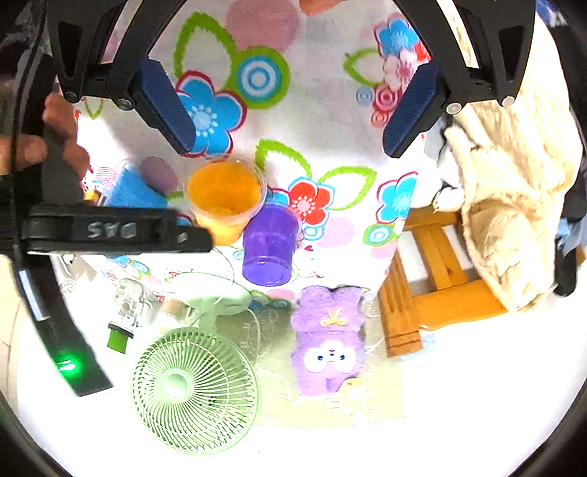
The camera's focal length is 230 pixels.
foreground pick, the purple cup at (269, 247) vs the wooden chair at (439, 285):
purple cup
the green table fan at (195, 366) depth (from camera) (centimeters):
25
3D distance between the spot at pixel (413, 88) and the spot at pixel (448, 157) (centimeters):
40
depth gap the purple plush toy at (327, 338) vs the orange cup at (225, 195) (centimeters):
14
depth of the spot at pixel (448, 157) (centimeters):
36
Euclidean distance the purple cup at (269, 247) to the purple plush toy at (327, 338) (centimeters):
24
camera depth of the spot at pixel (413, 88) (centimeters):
7
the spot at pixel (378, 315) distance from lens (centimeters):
45
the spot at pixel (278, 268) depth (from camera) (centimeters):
22
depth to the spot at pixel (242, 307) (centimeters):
45
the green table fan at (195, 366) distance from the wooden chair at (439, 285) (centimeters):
51
